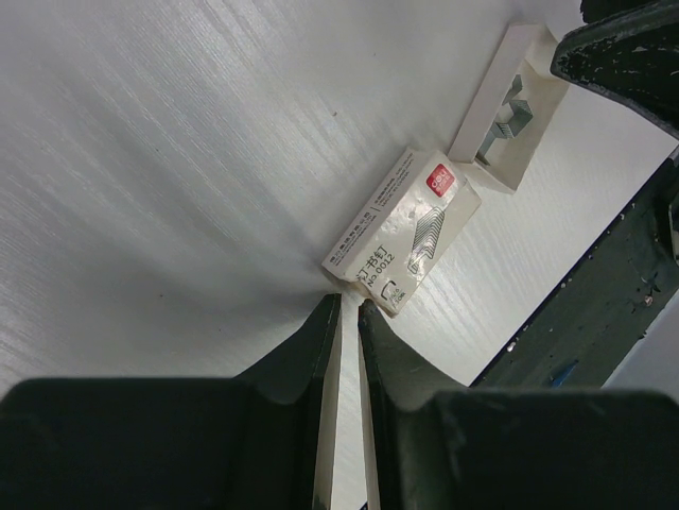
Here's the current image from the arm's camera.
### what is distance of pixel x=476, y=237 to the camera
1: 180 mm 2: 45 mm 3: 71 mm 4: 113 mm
1

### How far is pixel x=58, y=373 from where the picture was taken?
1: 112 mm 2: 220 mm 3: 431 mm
1

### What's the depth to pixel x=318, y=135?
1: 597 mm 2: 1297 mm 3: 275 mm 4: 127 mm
4

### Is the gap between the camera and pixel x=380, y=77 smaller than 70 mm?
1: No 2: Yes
1

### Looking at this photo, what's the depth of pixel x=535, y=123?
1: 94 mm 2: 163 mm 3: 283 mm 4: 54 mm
2

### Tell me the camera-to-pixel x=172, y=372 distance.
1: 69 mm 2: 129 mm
2

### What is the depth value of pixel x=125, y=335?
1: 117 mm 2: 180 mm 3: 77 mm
1

